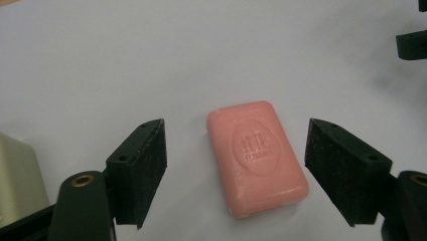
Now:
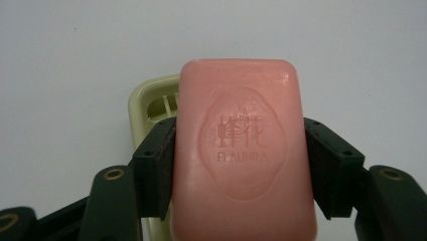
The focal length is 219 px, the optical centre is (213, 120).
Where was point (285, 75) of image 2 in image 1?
moved
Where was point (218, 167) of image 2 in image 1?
moved
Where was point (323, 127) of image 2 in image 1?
on the gripper
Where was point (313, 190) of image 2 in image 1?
on the gripper
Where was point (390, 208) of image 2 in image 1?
on the gripper
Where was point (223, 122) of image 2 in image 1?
moved
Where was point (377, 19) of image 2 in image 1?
[198, 28]
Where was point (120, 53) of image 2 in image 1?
out of view
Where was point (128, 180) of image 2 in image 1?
on the gripper
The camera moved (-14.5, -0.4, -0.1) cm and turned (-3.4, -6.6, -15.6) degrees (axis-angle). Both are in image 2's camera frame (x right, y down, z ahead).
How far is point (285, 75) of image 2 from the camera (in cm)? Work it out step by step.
Same point in image 1: it moved, so can't triangulate
Depth by eye ≈ 8.8 cm
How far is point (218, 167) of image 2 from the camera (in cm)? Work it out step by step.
Same point in image 1: it moved, so can't triangulate
Depth by eye ≈ 7.7 cm
